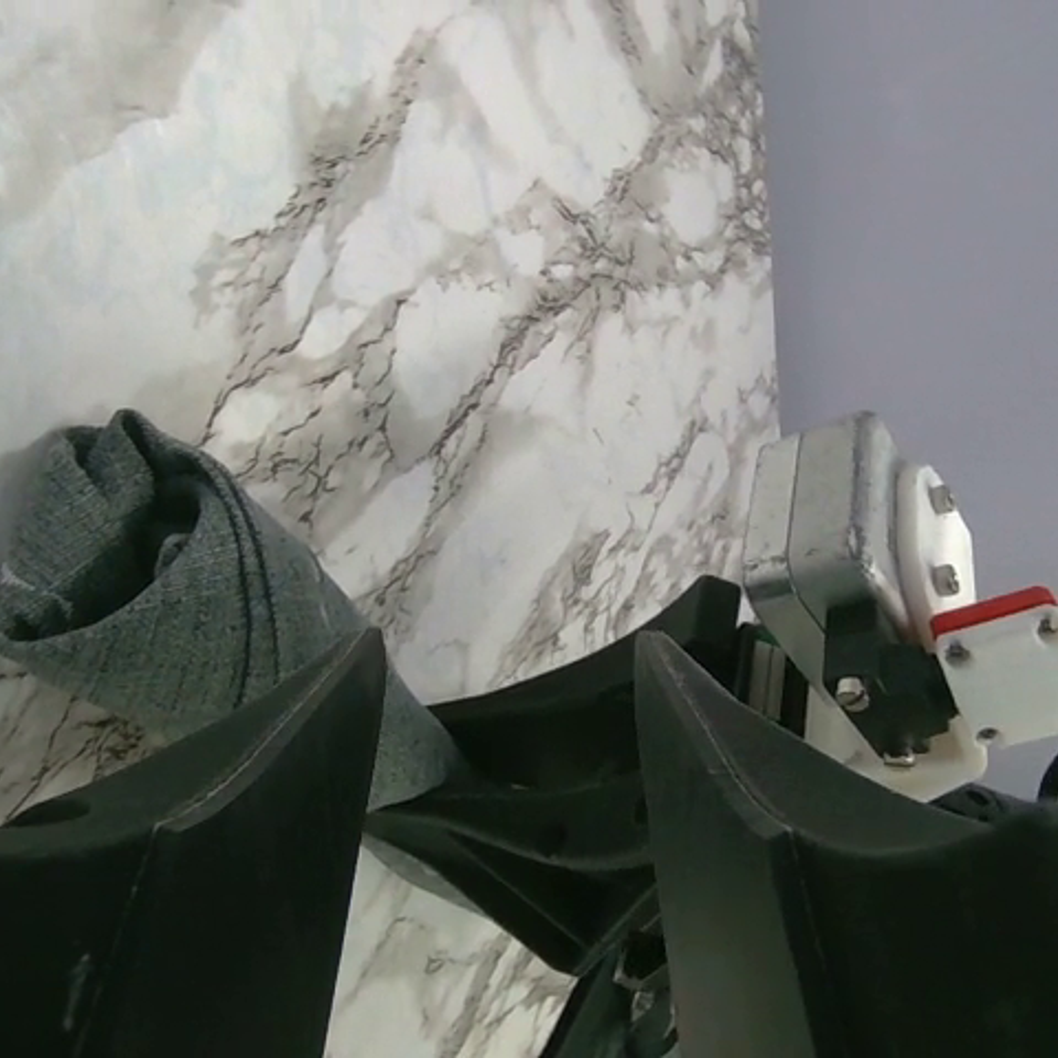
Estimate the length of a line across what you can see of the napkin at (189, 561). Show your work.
Actual size ≈ 5.3 cm
Edge pixels: (103, 705), (237, 482)
Size in pixels = sqrt((237 - 103)^2 + (705 - 482)^2) = 260 px
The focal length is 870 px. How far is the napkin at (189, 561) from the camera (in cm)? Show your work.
Distance = focal length * actual size / size in pixels = 870 * 5.3 / 260 = 17.7 cm
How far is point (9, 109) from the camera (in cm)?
16.7
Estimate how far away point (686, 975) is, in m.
0.09
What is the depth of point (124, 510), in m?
0.18
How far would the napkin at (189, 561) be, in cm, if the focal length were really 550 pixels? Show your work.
Distance = focal length * actual size / size in pixels = 550 * 5.3 / 260 = 11.2 cm
